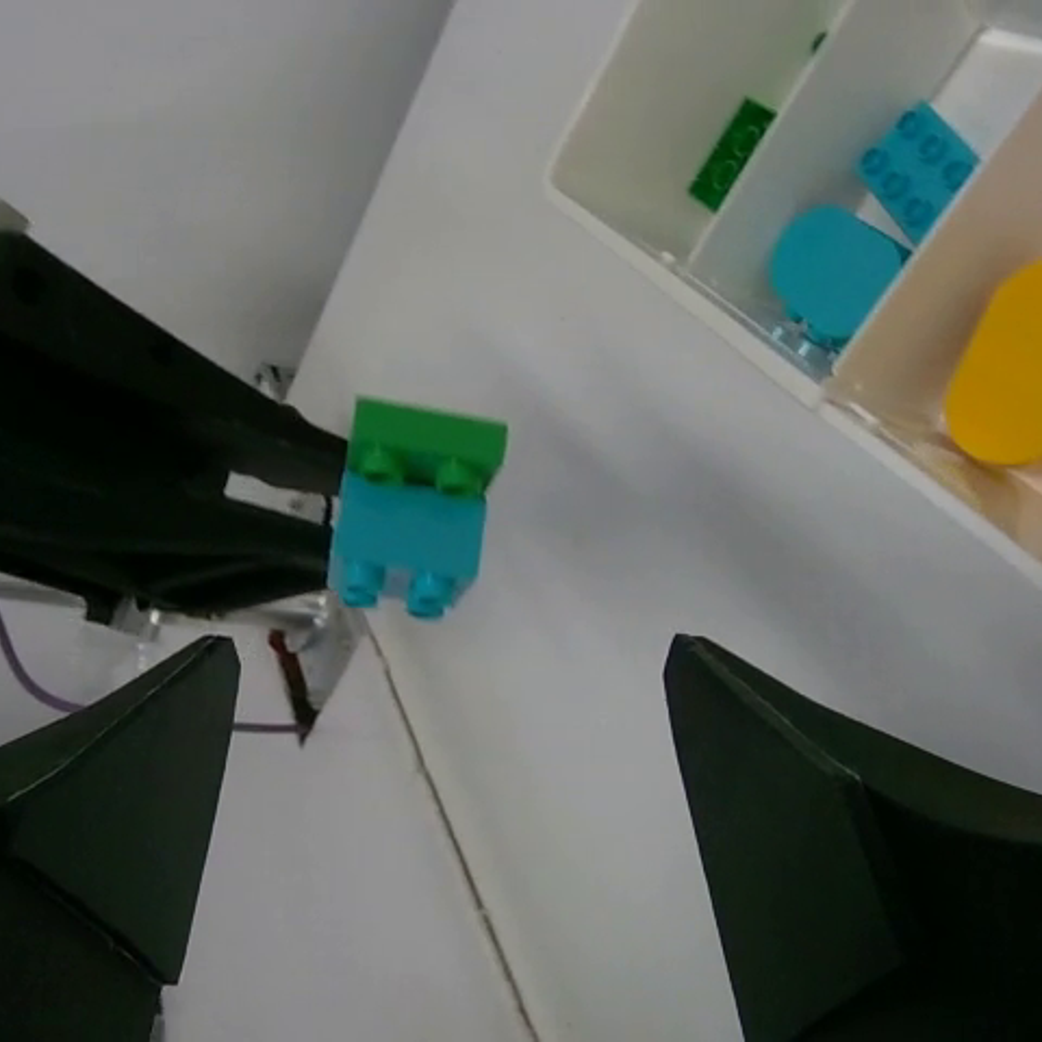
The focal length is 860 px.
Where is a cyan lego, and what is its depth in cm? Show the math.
Pixel: (404, 541)
Endpoints: (335, 536), (478, 561)
Size in the image = sqrt((478 - 335)^2 + (561 - 536)^2) = 145 px
True size ≈ 3.1 cm
Depth = focal length * true size / size in the image = 860 * 3.1 / 145 = 18.4 cm
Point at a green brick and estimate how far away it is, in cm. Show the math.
Pixel: (448, 454)
Endpoints: (350, 436), (502, 464)
Size in the image = sqrt((502 - 350)^2 + (464 - 436)^2) = 155 px
True size ≈ 3.1 cm
Depth = focal length * true size / size in the image = 860 * 3.1 / 155 = 17.2 cm
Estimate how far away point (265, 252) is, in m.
0.883
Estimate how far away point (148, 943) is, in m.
0.105
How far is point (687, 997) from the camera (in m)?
0.355
